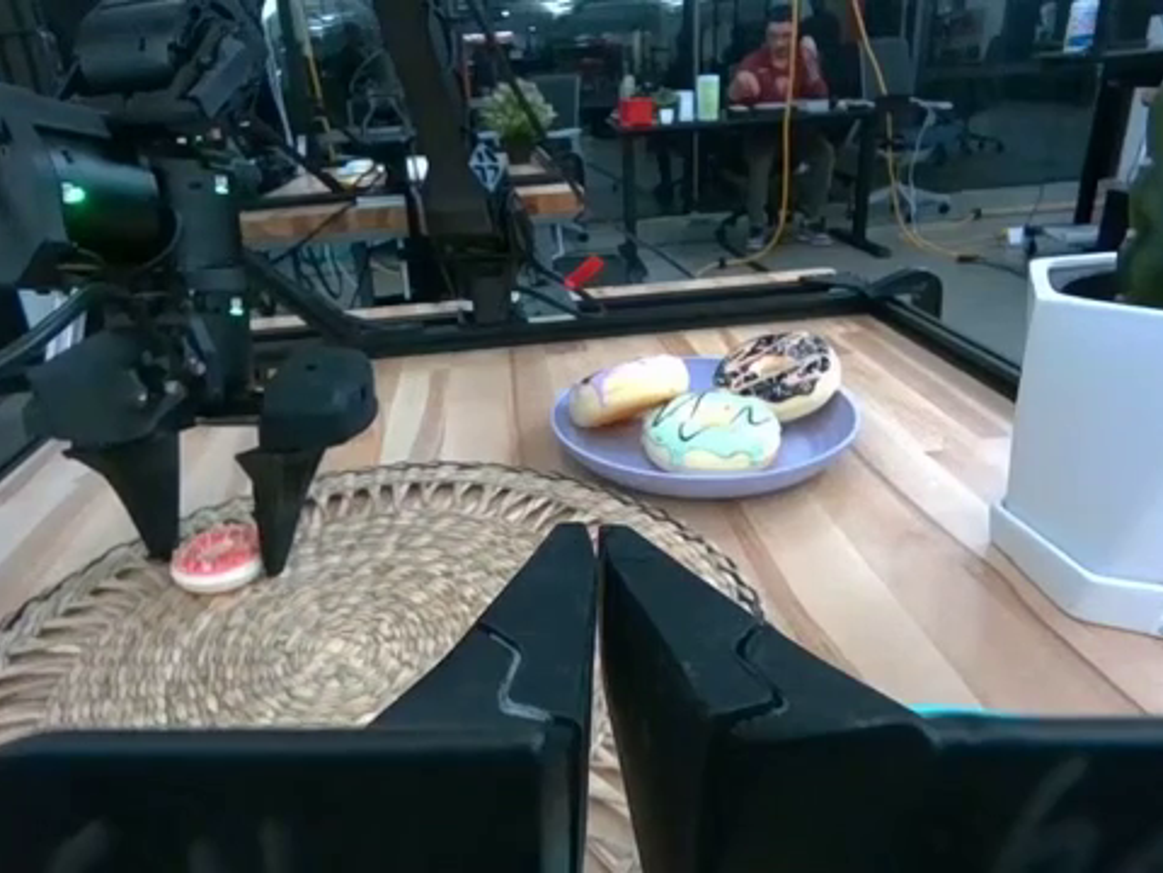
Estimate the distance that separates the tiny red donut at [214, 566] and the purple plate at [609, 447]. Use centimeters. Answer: 24.8 cm
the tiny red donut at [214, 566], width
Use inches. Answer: 1.8 in
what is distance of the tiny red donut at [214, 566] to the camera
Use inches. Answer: 15.6 in
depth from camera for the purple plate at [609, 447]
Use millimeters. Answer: 515 mm
